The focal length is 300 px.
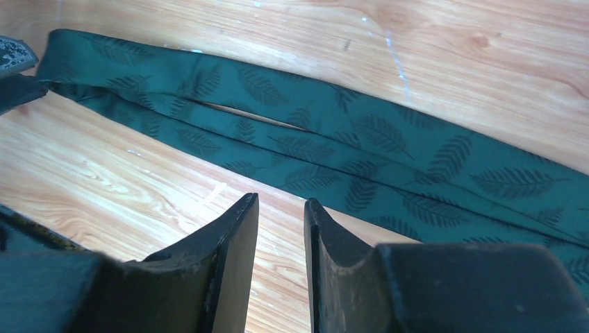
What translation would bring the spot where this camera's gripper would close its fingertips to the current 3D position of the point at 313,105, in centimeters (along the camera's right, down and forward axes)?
(2.0, -5.6, 3.9)

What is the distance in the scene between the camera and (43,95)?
24.2 cm

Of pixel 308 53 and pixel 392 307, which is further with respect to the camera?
pixel 308 53

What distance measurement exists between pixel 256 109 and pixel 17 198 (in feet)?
0.956

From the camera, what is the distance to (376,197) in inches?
7.46

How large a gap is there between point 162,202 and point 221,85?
0.115 meters

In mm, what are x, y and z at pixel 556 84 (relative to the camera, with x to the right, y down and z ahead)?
(138, -42, 154)

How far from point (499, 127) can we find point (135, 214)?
280 millimetres

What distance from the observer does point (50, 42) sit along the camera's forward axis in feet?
0.687

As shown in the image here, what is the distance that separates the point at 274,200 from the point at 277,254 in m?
0.044

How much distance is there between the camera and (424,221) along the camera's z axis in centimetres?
18.4

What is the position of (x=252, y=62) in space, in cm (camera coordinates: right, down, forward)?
(-2.6, -6.9, 20.0)

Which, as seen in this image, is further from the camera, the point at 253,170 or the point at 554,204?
the point at 253,170

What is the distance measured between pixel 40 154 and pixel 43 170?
0.052 feet

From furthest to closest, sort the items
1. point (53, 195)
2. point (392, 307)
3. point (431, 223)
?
point (53, 195), point (431, 223), point (392, 307)

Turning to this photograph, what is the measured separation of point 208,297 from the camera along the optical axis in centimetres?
6.8

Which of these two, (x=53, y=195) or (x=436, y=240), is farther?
(x=53, y=195)

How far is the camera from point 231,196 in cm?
22.8

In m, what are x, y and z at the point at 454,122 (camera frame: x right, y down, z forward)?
(0.094, -0.025, 0.172)

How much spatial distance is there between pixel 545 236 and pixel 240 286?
0.174 meters

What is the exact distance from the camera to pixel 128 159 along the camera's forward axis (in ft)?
0.824

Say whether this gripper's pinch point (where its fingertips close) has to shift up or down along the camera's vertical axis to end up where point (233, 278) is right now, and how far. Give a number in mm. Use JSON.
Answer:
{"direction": "down", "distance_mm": 18}

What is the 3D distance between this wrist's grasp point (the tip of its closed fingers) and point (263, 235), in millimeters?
87

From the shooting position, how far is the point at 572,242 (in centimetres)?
16.3

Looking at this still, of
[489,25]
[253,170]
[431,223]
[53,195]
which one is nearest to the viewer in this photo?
[489,25]

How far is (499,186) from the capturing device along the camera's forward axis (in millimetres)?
163

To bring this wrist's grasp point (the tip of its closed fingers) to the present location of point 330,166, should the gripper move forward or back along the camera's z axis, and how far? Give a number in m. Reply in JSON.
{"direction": "forward", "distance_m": 0.046}
